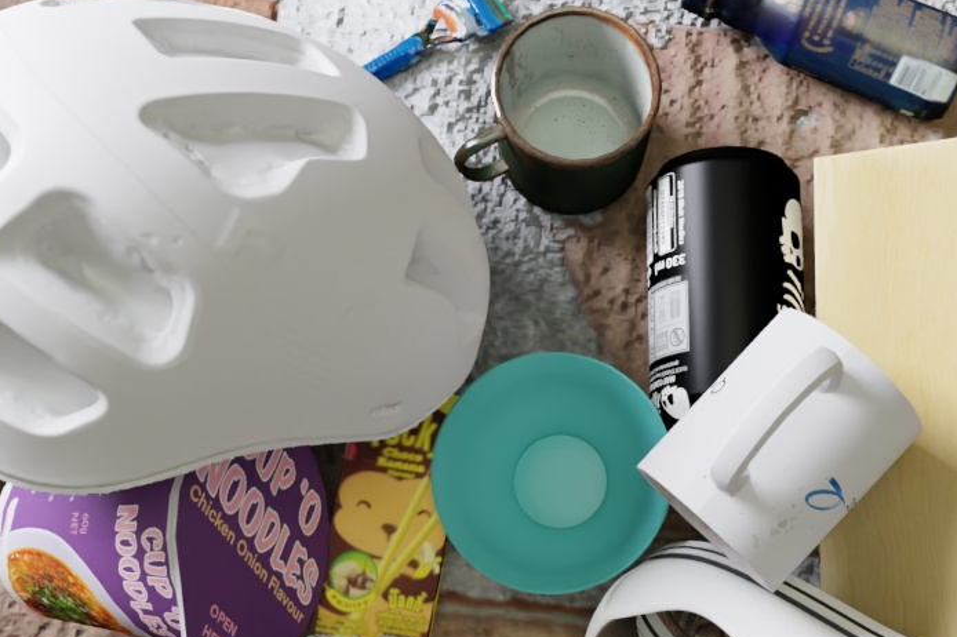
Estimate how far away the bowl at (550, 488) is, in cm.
65.2
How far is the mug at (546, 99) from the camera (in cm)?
66.4
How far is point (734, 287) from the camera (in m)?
0.613
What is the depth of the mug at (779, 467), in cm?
55.0
